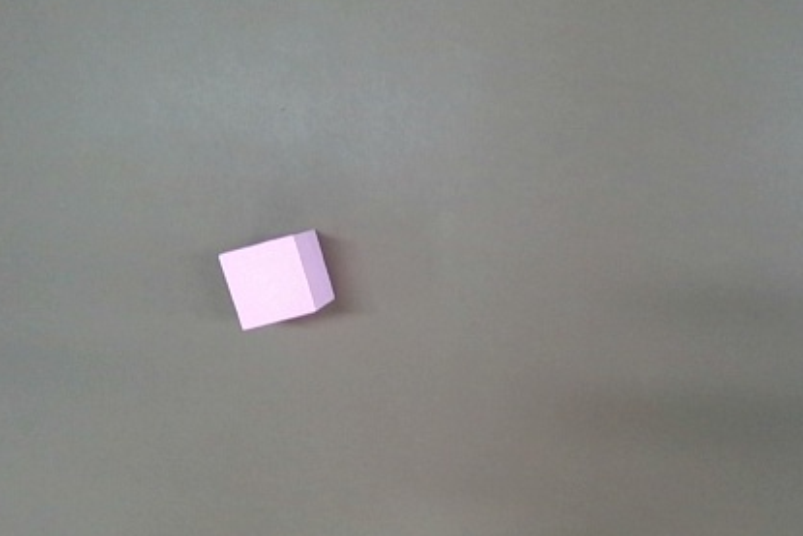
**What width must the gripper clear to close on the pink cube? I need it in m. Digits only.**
0.076

